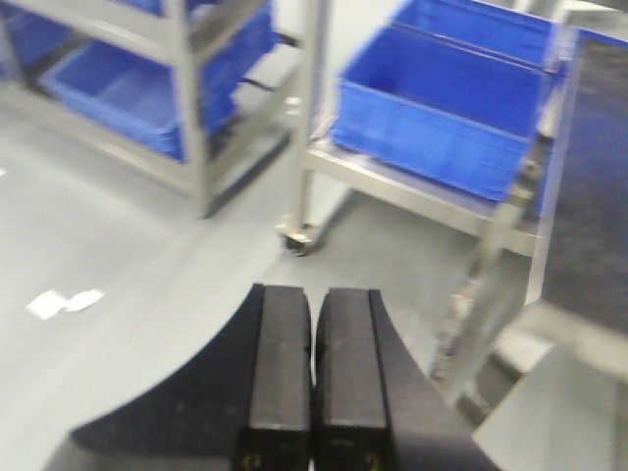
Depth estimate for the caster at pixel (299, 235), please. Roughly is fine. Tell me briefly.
Approximately 1.3 m.

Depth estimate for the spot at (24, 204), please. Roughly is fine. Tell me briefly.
Approximately 1.4 m.

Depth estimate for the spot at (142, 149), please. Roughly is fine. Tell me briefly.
Approximately 1.2 m.

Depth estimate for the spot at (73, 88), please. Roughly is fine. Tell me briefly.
Approximately 1.4 m.

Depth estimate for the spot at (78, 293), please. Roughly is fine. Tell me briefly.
Approximately 1.2 m.

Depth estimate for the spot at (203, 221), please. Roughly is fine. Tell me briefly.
Approximately 1.3 m.

